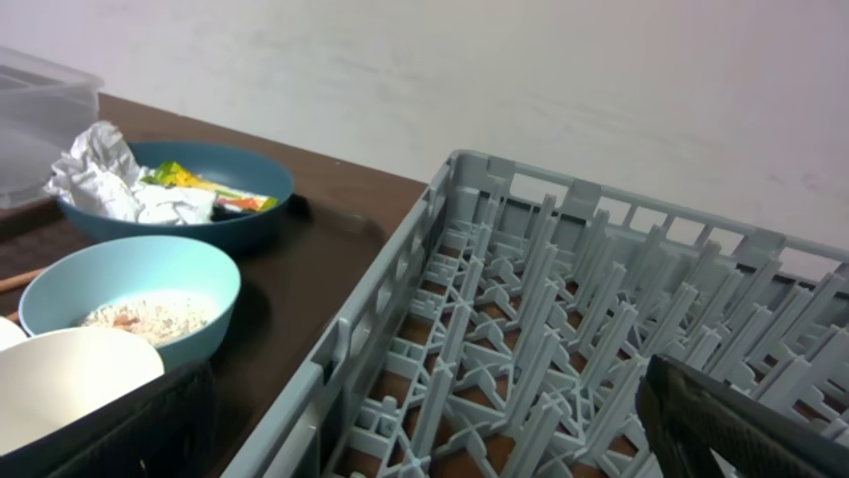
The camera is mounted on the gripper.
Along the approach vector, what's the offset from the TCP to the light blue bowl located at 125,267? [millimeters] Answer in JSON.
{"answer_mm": 199}
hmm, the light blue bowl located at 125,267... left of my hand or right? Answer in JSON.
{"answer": "left"}
